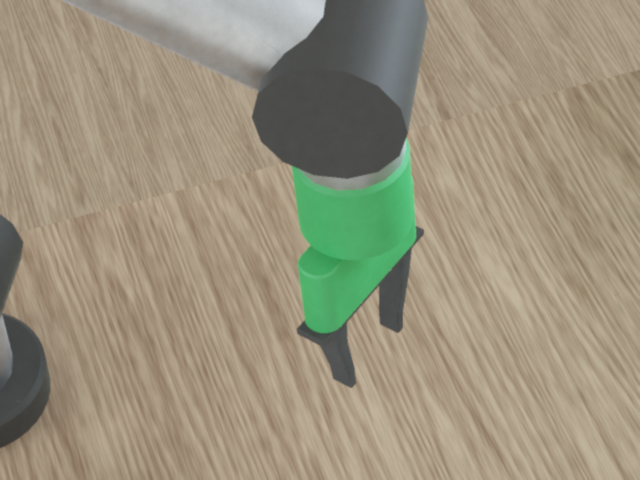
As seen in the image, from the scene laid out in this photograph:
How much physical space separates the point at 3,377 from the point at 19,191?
1189mm

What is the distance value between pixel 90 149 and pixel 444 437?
1.304m

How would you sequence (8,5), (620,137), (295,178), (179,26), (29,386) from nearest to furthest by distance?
(179,26), (295,178), (29,386), (620,137), (8,5)

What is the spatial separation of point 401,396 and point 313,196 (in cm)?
32.3

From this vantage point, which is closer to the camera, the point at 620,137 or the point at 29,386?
the point at 29,386

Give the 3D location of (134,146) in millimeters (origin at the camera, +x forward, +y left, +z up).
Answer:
(2508, 270, 136)

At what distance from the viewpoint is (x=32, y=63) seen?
262.1 cm

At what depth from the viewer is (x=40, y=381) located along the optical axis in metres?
1.304

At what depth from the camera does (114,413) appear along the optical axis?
4.342 feet

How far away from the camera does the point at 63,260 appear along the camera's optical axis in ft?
4.664

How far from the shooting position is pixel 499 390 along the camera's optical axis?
1333mm

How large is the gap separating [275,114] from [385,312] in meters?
0.273

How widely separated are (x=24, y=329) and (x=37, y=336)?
0.037 ft

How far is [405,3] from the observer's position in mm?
1002

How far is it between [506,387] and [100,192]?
1220 mm

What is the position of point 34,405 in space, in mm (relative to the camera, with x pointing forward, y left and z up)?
(1301, 216, -125)

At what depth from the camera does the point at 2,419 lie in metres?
1.281

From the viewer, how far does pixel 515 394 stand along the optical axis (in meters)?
1.330

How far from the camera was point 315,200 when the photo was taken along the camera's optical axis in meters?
1.053

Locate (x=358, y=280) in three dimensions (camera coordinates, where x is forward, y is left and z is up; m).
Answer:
(1.117, -0.025, -0.026)

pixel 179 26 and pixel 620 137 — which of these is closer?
pixel 179 26

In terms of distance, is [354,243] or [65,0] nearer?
[65,0]

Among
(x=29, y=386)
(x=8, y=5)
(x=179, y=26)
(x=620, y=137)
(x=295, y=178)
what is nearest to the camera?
(x=179, y=26)
